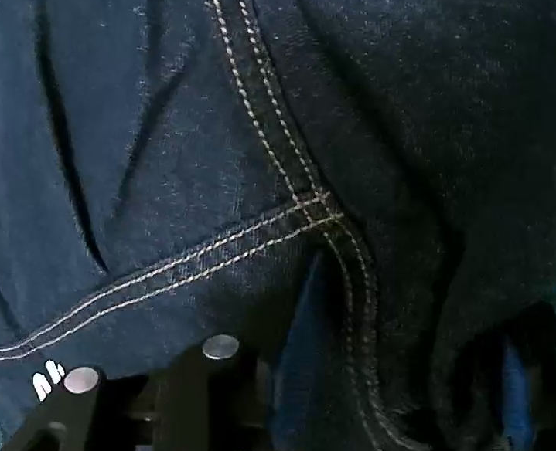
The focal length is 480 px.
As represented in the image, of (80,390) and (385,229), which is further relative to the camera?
(385,229)

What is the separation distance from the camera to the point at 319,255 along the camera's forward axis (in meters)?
0.111

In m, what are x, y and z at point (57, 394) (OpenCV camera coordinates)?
(-0.044, 0.034, 0.082)

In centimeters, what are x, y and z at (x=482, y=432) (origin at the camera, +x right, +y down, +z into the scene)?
(4.3, 5.0, 9.5)

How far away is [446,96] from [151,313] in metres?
0.112

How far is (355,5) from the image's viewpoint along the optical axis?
100mm

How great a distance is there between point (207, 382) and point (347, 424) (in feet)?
0.166

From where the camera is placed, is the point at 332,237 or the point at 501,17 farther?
the point at 332,237

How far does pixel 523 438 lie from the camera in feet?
0.221

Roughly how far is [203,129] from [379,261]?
0.057m

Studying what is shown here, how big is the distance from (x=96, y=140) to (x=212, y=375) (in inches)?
4.21

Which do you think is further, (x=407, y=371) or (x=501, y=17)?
(x=407, y=371)

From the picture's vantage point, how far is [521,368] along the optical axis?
0.075 metres

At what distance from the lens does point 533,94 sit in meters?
0.083

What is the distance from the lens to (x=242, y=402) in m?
0.080

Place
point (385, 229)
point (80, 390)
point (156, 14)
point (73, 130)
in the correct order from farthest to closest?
point (73, 130) > point (156, 14) > point (385, 229) > point (80, 390)

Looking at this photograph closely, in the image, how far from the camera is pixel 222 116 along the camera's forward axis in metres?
0.121

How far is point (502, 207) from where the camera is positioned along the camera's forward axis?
9.0 cm

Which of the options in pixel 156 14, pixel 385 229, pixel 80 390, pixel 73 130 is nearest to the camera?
pixel 80 390

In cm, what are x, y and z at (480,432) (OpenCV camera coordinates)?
(4.3, 4.9, 9.5)

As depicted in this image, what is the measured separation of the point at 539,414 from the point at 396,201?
5.6 centimetres

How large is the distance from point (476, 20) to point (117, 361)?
0.164 metres

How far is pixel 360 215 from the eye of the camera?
0.107m
